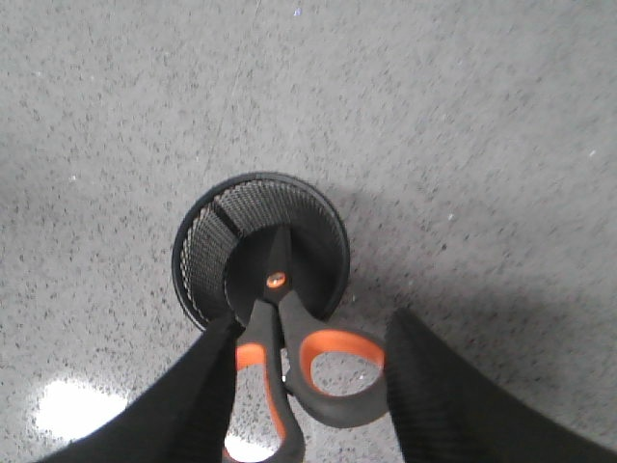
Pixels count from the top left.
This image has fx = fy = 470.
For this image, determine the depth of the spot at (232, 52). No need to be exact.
Roughly 15 inches.
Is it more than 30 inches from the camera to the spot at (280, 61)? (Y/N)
N.
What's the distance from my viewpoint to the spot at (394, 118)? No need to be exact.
Roughly 14 inches.
